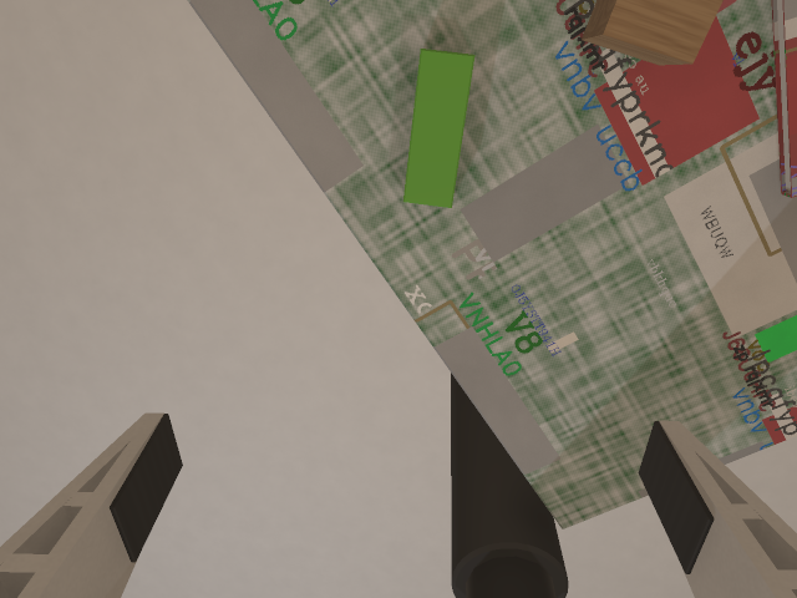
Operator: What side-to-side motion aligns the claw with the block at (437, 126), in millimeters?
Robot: 14 millimeters to the right
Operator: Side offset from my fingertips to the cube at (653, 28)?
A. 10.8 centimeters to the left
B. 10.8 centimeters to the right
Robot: B.
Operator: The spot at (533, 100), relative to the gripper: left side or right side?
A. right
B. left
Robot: A.
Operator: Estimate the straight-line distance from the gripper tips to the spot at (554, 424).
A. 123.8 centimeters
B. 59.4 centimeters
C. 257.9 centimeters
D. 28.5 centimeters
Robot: D.
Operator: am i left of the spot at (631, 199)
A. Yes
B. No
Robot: A.
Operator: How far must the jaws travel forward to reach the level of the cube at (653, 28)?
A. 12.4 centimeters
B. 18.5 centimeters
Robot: B.
